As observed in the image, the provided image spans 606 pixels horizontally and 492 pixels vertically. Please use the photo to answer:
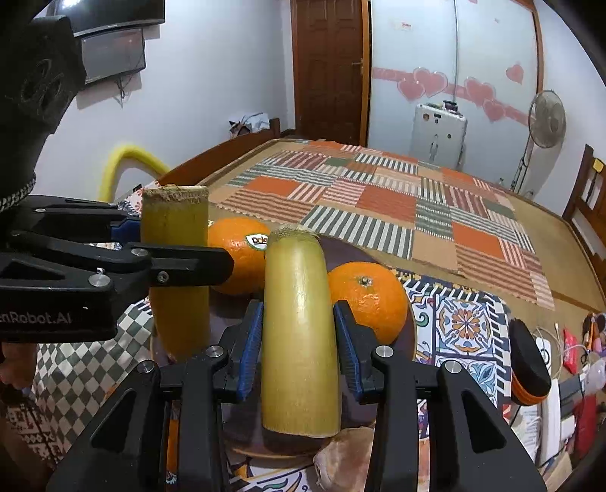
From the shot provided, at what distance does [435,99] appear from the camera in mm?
1308

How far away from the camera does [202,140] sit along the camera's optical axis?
1.495 meters

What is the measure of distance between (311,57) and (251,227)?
2.758 meters

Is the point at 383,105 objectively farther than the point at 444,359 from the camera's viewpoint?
Yes

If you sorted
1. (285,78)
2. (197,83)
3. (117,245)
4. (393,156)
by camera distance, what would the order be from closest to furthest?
(117,245) < (393,156) < (197,83) < (285,78)

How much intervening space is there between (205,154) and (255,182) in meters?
0.250

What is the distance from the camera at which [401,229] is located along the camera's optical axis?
57.8 cm

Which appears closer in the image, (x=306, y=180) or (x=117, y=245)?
(x=117, y=245)

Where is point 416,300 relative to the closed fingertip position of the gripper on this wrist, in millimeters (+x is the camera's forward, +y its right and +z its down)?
(63, 109, 9)

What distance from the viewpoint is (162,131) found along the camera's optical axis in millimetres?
1144

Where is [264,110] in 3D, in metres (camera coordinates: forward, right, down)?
(2.082, -0.324, -1.447)

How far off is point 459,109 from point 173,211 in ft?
6.817

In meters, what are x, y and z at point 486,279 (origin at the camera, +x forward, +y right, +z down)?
(0.428, 0.464, 0.070)

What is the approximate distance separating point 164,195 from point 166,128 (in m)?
1.521

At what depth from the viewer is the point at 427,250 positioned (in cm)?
51.5

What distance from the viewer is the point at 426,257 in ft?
1.638

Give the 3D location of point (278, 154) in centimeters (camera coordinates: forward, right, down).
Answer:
(103.9, -8.3, -45.3)

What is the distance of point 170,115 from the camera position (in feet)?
3.796

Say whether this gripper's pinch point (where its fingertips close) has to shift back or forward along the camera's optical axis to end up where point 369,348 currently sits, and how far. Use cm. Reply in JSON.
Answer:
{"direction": "back", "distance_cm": 4.9}

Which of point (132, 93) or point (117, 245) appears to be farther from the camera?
point (132, 93)

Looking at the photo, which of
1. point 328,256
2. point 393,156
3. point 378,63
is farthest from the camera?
point 378,63

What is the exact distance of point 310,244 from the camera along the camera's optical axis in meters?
0.135

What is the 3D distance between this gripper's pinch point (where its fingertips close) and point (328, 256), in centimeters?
9.5

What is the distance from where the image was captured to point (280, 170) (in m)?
0.886

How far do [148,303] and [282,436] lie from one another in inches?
7.09

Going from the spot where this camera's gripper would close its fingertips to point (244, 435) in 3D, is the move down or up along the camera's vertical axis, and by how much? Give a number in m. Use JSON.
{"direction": "down", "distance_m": 0.067}

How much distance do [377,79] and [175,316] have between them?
6.788 ft
